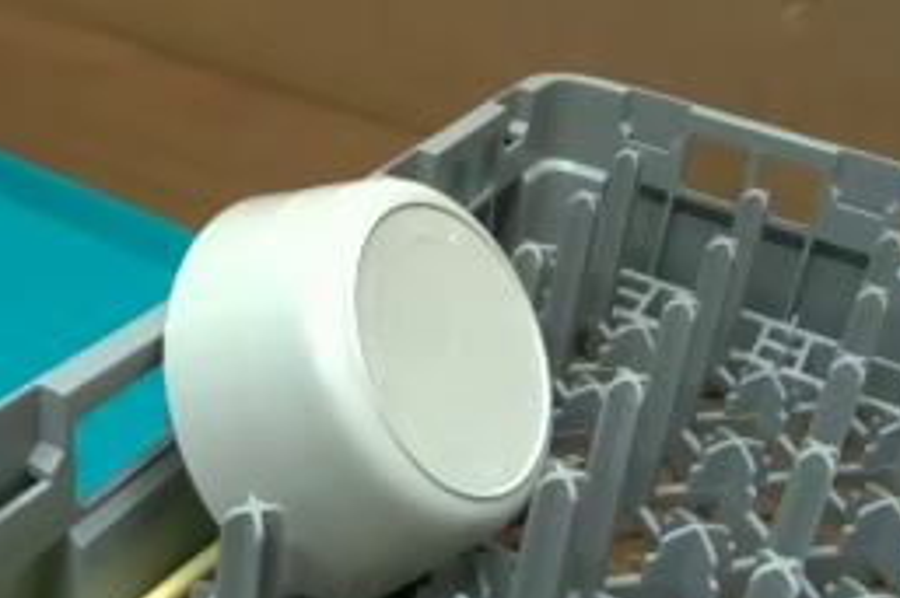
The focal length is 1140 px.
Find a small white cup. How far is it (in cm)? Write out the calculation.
Position in the image: (355, 354)
Edges: (318, 190), (397, 581)
Size in pixels = sqrt((397 - 318)**2 + (581 - 190)**2) = 399 px
Real size ~ 10.1 cm
Distance = focal length * real size / size in pixels = 1140 * 10.1 / 399 = 28.9 cm
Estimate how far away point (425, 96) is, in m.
0.70
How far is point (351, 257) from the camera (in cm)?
28.1
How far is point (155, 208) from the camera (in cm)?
57.1
